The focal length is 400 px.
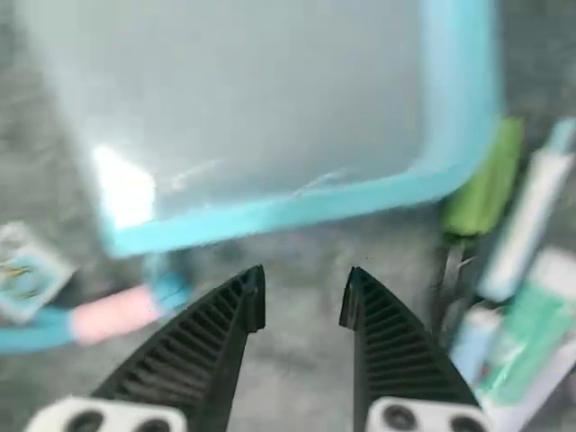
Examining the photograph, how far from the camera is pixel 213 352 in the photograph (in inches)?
3.67

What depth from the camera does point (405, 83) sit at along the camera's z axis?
0.446 feet

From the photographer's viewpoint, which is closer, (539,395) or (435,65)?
(435,65)

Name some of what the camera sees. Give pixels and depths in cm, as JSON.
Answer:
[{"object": "white pen", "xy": [531, 226], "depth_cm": 14.0}, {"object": "green marker", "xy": [486, 175], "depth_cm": 13.5}, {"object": "green-and-white tube", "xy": [522, 342], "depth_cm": 14.6}]

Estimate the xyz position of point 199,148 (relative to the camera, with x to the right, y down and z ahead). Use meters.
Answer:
(-0.034, -0.024, 0.142)

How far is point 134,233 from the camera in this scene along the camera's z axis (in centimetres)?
15.2

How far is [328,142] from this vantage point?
0.14 meters

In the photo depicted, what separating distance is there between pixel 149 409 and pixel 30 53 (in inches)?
4.86

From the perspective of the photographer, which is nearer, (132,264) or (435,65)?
(435,65)

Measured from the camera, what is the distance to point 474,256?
153 millimetres

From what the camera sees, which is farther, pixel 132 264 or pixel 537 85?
pixel 132 264

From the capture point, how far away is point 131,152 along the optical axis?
14.3 centimetres

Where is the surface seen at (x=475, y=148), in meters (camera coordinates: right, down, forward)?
(0.062, -0.023, 0.141)

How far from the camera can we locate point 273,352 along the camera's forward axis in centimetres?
16.7

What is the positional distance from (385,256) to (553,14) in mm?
96

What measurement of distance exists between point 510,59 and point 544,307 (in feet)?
0.28

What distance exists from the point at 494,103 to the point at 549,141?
0.081 feet

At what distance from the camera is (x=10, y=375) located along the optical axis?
0.17 m
